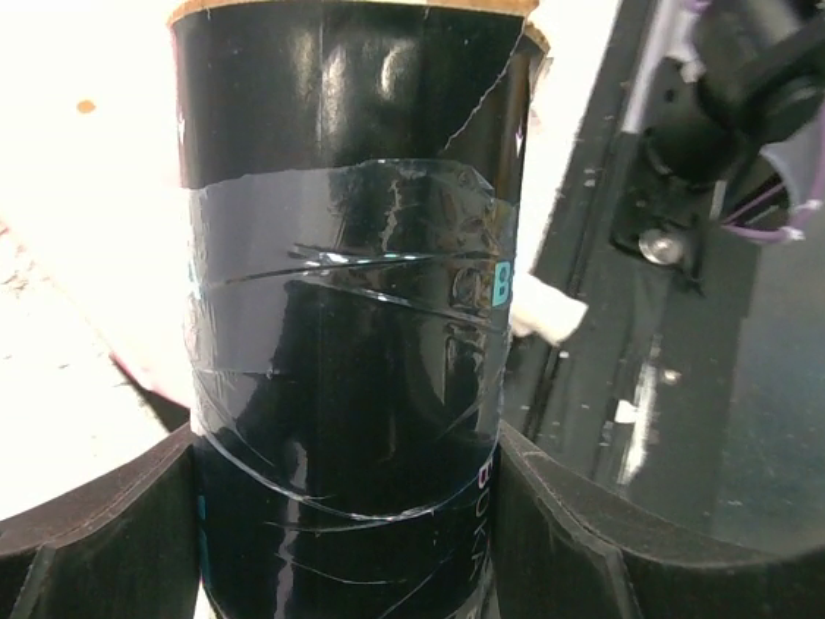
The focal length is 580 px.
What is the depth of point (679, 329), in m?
0.40
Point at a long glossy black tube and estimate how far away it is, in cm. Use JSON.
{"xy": [350, 131], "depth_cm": 8.8}
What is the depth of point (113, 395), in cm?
32.8
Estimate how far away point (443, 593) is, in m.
0.11
